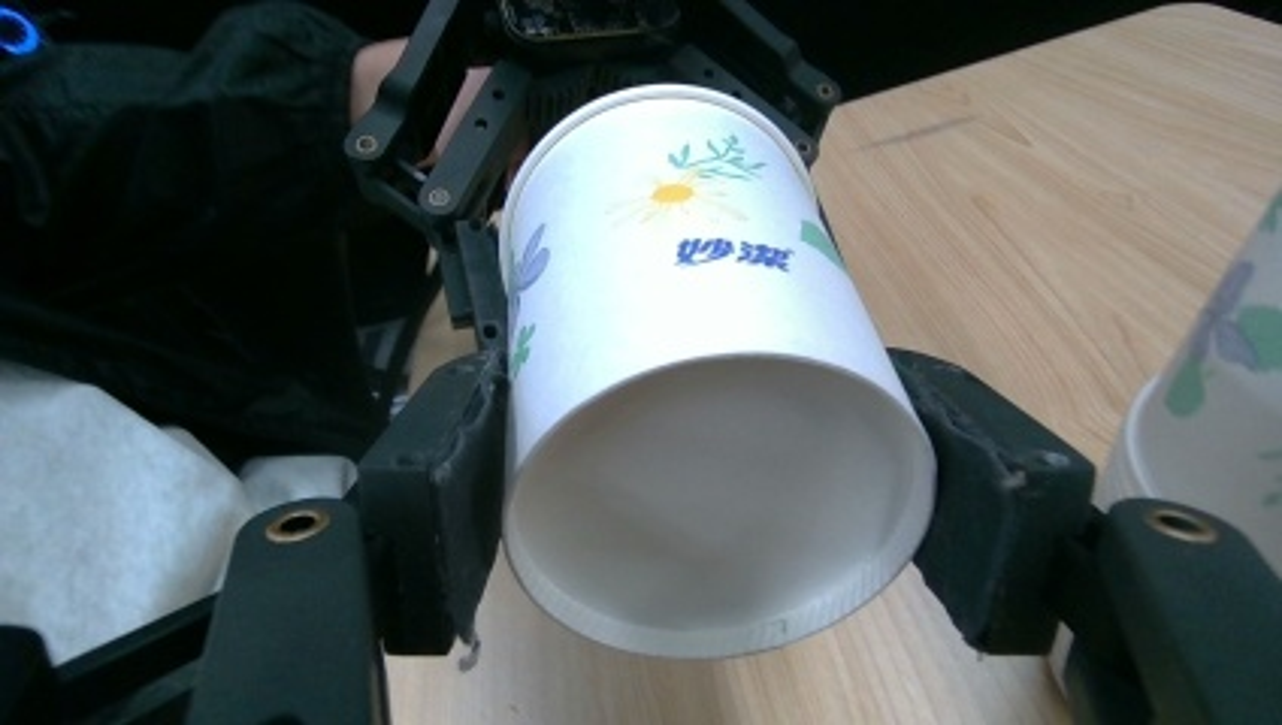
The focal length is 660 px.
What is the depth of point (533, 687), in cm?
23.9
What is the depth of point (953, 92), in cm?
47.3
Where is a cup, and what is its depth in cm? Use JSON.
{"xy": [724, 460], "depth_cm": 7.5}
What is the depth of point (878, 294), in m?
0.342
